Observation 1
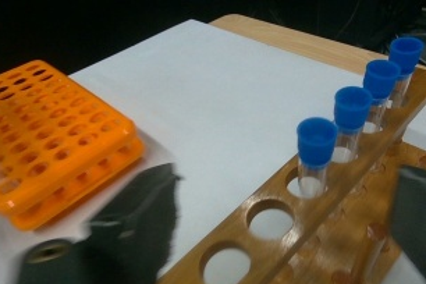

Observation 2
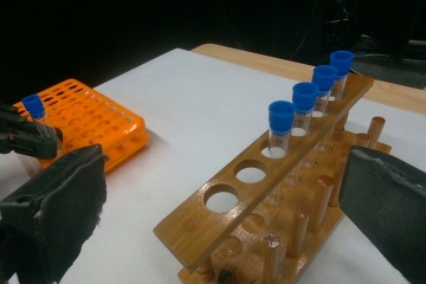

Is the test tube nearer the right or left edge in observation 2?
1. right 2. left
2

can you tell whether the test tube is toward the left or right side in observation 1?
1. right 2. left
1

